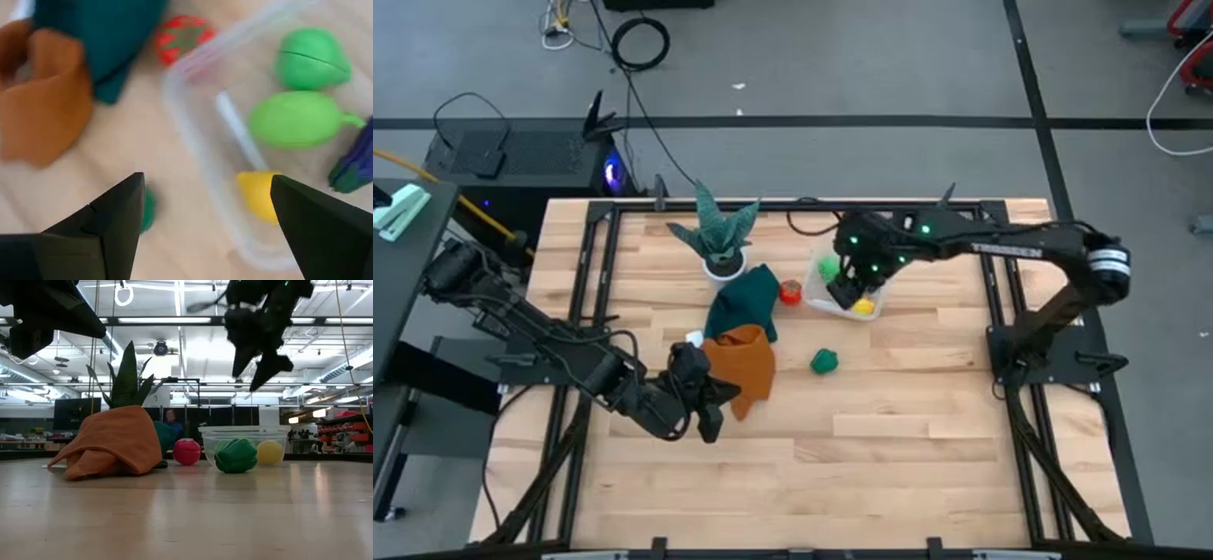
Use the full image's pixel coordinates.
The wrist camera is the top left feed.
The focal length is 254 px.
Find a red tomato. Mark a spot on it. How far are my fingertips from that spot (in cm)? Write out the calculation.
Where the fingertips would meet: at (208, 186), depth ≈ 10.9 cm
Red tomato: at (183, 38), depth ≈ 22.1 cm
Forward = object depth − fingertip depth = 22.1 − 10.9 = 11.2 cm
Right of the fingertips ≈ -1.0 cm
Down from the fingertips ≈ -11.0 cm
Distance = √(forward² + right² + down²) = √(11.2² + (-1.0)² + (-11.0)²) = 15.7 cm
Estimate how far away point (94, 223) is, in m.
0.064
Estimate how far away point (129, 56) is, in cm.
26.0
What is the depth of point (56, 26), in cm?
29.5
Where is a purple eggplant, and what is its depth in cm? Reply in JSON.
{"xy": [371, 148], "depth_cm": 19.0}
